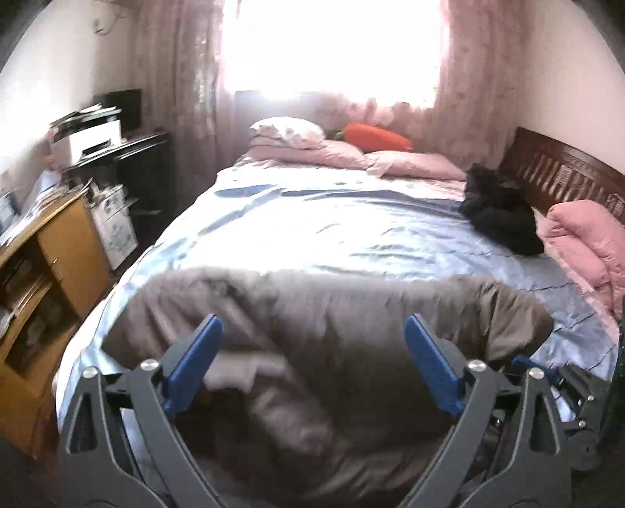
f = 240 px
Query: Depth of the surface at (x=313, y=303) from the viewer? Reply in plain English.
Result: The depth of the surface at (x=313, y=303) is 23.6cm.
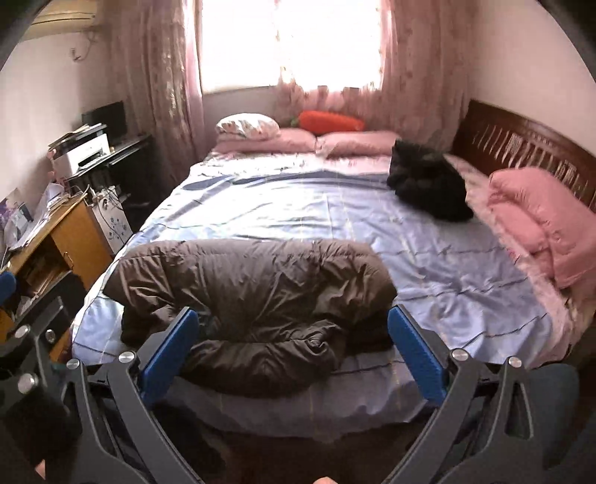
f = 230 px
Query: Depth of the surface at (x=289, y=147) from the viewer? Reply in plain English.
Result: The depth of the surface at (x=289, y=147) is 132.5cm.
